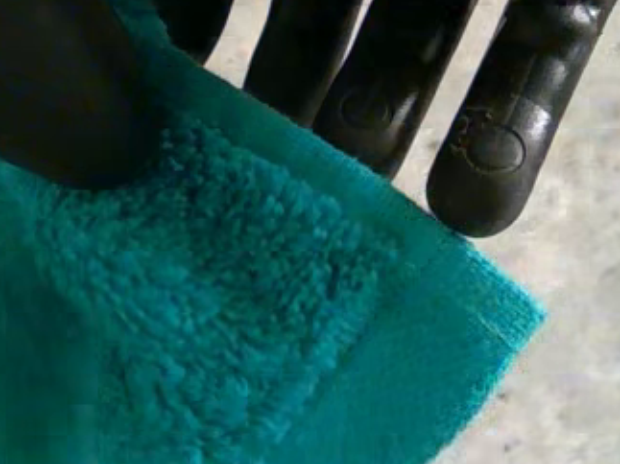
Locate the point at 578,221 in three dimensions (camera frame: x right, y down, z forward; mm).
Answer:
(269, -11, 785)

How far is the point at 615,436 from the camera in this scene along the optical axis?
811 mm

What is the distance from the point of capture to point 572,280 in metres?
0.784

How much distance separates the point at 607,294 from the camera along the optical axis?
0.803 meters

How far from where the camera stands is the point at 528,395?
762 millimetres

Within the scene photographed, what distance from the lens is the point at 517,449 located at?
0.757 m

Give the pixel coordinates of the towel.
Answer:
(23, 376)

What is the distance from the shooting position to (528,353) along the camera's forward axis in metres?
0.763

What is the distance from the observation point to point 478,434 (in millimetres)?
736

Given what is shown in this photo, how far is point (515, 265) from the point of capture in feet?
2.472
